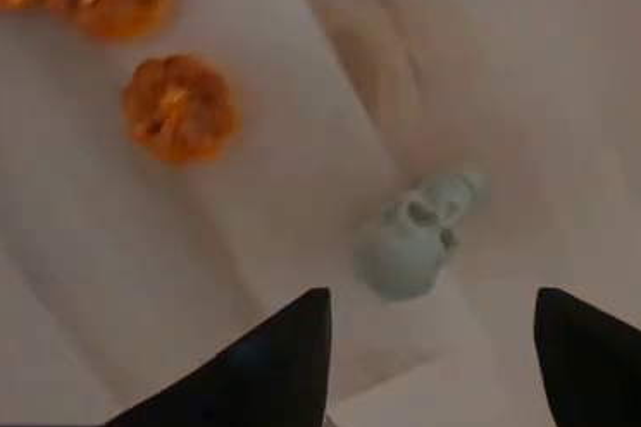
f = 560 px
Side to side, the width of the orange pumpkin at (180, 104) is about 2 centimetres.
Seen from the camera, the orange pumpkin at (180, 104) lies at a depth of 11 centimetres.
